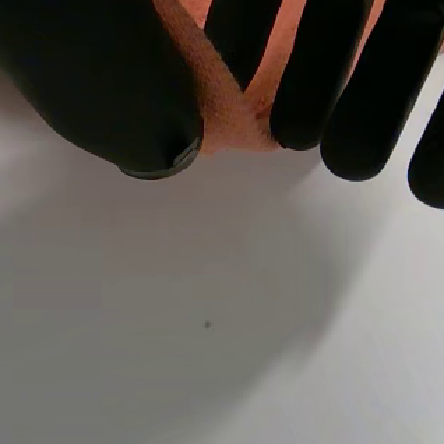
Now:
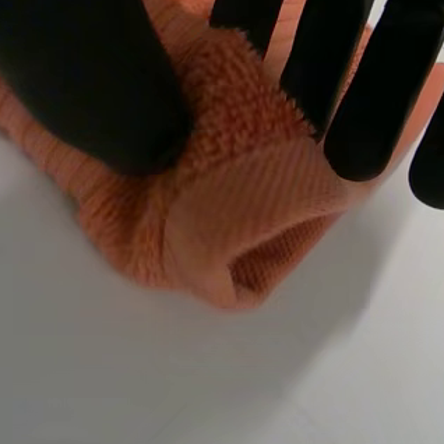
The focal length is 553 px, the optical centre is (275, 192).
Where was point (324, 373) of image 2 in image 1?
[430, 407]
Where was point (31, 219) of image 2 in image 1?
[233, 292]
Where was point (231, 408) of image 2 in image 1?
[373, 434]
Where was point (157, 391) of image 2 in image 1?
[327, 422]
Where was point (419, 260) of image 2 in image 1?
out of view
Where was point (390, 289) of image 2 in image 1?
out of view
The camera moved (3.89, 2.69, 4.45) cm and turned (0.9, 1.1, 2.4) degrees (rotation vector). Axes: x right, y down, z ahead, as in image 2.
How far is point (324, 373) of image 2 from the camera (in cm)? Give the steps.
Same point in image 1: (430, 407)
Lens distortion: small
Corrected for the turn = (430, 407) rotated by (-0.9, -1.1, -2.4) degrees = (429, 409)
Shift in x = 429 - 324 = 105 px
Pixels from centre = 429 - 275 = 154 px
Depth = (focal length * move right - pixels from centre * move ahead) / shift = (553 * 3.89 - 154 * 4.45) / 105 = (2151.17 - 685.3) / 105 = 1465.87 / 105 = 14.0 cm
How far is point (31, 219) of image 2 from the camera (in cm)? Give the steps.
Same point in image 1: (233, 292)
Lens distortion: small
Corrected for the turn = (233, 292) rotated by (-0.9, -1.1, -2.4) degrees = (227, 303)
Shift in x = 227 - 31 = 196 px
Pixels from centre = 227 - 275 = -48 px
Depth = (focal length * move right - pixels from centre * move ahead) / shift = (553 * 3.89 - (-48) * 4.45) / 196 = (2151.17 - (-213.6)) / 196 = 2364.77 / 196 = 12.1 cm
